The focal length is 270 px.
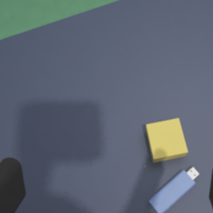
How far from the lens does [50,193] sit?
0.204 metres

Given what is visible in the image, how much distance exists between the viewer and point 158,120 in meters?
0.214

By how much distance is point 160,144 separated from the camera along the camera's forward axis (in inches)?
7.58

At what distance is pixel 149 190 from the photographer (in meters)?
0.194

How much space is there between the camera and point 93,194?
0.652 feet

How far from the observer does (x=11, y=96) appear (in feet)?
0.788

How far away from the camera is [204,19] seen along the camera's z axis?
0.810ft
